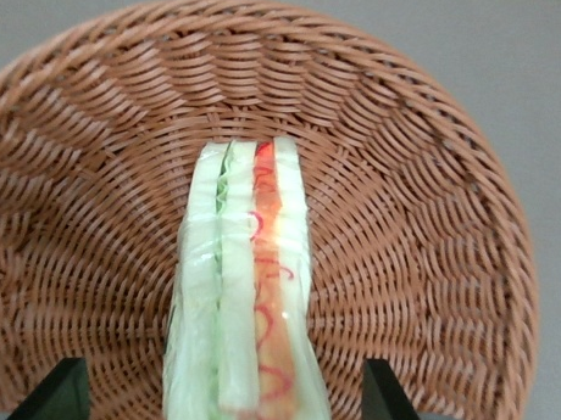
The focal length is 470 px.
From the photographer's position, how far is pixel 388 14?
0.264 m

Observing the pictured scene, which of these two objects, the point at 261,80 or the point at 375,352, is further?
the point at 375,352

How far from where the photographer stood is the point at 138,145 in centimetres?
24.2

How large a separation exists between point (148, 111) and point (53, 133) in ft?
0.151

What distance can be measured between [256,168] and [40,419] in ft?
0.439

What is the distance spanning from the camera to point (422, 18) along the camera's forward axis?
267mm

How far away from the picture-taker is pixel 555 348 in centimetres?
28.8

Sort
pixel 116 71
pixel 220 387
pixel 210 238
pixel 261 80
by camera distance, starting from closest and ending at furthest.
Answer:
1. pixel 220 387
2. pixel 210 238
3. pixel 116 71
4. pixel 261 80

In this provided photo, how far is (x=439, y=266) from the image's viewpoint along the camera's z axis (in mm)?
255

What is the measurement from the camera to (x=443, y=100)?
21.3cm

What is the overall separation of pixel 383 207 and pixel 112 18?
0.528 feet

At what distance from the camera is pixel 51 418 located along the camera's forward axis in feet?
0.396

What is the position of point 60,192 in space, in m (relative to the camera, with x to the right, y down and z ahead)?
(-0.113, -0.009, 0.238)

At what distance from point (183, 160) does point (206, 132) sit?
1.9 cm

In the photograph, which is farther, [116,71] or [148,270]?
[148,270]

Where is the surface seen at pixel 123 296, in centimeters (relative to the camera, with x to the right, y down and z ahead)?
(-8.2, 4.5, 24.3)

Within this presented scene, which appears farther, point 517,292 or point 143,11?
point 517,292

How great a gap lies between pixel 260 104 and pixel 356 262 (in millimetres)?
98

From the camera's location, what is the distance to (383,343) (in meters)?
0.257

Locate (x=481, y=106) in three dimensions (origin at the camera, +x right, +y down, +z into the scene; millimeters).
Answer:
(114, -59, 274)

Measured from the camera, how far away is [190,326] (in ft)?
0.503

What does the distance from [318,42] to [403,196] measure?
9.6cm

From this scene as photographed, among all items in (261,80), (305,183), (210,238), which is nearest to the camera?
(210,238)
